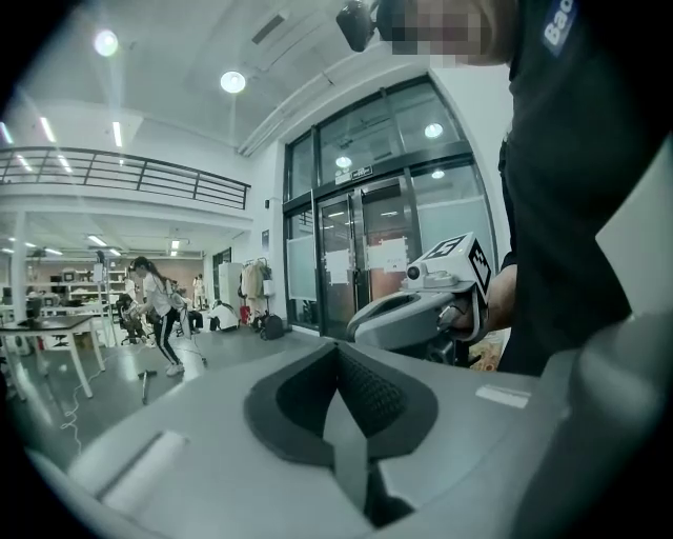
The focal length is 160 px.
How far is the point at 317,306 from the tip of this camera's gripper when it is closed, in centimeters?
241.6

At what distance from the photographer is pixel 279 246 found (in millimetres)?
2794

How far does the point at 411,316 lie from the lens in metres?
0.121

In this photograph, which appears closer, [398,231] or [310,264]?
[398,231]

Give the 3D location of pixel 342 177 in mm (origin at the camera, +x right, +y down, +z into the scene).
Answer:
(71, -1263, 2074)

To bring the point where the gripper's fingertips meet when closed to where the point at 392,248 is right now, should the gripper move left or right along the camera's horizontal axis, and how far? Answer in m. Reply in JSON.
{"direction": "right", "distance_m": 0.646}

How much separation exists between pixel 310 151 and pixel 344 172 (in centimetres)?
106.1

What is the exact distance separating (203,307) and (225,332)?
132.75 inches

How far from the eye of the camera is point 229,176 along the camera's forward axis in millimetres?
2781

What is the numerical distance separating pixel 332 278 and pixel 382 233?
0.955m

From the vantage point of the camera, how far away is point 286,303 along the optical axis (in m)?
2.839

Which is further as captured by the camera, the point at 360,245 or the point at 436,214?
the point at 360,245

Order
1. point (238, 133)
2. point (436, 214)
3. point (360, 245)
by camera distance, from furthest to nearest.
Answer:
point (238, 133) > point (360, 245) > point (436, 214)

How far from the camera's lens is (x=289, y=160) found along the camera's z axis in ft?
9.607

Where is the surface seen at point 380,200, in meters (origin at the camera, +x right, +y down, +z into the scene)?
(0.540, -0.830, 1.876)

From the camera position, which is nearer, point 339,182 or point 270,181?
point 339,182

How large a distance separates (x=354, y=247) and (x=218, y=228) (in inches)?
112.09

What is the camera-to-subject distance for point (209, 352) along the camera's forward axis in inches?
66.94

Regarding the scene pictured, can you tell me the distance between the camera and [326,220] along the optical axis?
236.7cm

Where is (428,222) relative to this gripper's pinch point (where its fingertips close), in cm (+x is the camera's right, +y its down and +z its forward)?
(101.2, -54.4, 148.9)

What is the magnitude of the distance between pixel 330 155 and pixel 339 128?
56.2cm

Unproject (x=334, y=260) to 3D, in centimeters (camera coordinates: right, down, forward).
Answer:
(-3.4, -8.5, 229.0)

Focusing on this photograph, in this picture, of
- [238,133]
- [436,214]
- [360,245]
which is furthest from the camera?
[238,133]

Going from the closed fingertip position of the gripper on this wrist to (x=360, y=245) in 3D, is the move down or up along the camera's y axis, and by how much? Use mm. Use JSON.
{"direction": "up", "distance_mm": 323}

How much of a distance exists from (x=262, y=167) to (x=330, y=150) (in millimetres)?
1631

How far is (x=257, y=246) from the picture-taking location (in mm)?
3006

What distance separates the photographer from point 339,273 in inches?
88.72
